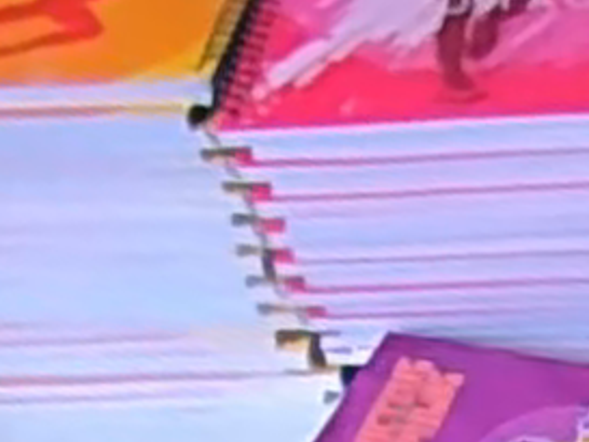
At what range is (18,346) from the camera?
0.579 m

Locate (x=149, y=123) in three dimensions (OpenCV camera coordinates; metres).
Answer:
(-0.042, -0.029, 0.518)

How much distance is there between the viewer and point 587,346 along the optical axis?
512 mm

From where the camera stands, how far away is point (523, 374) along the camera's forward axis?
0.490 meters

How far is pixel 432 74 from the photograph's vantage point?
49.3 cm

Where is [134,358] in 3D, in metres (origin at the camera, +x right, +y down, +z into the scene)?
(-0.051, 0.045, 0.575)

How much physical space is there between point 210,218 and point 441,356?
0.084m

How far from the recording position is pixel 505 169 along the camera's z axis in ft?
1.594

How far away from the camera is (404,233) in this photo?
1.661 feet

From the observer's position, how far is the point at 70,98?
0.522 m

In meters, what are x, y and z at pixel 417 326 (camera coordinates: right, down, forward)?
(0.037, 0.032, 0.527)

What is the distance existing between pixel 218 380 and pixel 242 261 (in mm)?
44

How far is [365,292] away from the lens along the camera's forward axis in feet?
1.718

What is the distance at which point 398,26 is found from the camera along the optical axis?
0.514 m
